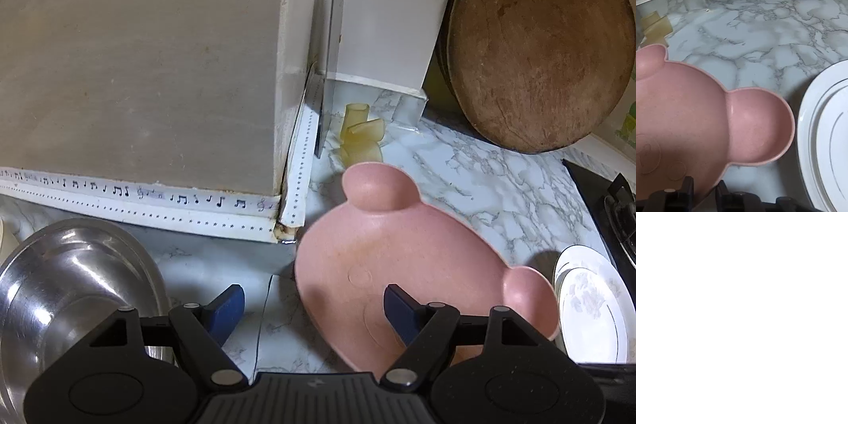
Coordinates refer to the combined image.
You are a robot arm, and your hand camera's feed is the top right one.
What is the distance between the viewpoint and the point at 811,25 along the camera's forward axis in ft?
0.96

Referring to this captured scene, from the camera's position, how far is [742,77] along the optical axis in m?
0.25

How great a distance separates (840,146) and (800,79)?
95 mm

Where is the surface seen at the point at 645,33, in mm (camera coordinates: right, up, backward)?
(-152, 125, -300)

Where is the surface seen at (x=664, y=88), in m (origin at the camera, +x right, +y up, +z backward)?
(-0.071, 0.017, -0.183)

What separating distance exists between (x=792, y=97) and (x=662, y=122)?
136mm

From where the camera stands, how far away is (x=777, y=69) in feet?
0.81

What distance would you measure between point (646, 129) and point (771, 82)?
0.475 feet

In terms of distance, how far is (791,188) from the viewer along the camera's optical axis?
0.17 metres

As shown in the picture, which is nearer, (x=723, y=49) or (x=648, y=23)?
(x=723, y=49)

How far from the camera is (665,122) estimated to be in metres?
0.18

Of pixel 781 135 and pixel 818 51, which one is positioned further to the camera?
pixel 818 51

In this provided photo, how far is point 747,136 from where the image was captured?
15.5 centimetres

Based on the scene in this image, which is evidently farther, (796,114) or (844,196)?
(796,114)

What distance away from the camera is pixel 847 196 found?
0.14 m

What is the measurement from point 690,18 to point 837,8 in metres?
0.27

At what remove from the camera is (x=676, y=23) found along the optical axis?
0.34 metres

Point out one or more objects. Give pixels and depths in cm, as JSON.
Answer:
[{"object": "pink bear-shaped plate", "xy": [681, 124], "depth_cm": 17.5}]
